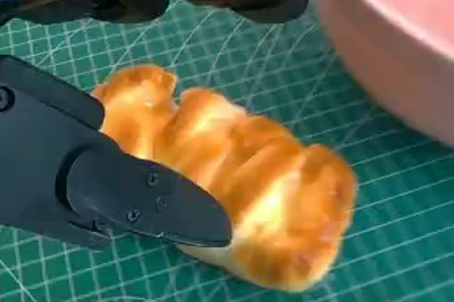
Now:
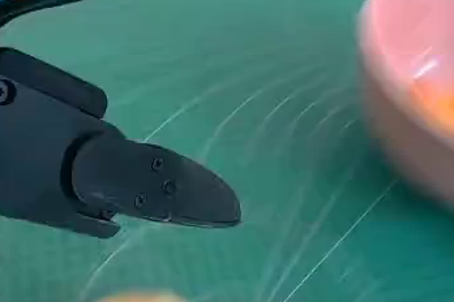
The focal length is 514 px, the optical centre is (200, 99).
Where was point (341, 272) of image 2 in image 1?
hidden
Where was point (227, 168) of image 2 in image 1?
hidden
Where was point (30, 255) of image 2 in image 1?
out of view
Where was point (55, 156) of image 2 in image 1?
on the gripper
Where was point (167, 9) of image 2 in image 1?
out of view
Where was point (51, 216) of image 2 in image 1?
on the gripper
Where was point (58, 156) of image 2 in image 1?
on the gripper
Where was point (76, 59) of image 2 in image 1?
out of view
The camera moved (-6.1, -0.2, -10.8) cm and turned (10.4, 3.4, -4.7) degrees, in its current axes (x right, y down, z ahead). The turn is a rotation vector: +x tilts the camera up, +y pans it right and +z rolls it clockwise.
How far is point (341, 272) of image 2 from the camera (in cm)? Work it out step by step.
Match in image 1: hidden, so can't triangulate
Estimated depth ~ 30.5 cm
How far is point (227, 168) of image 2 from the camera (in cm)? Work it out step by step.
Match in image 1: hidden, so can't triangulate
Estimated depth ~ 35.0 cm
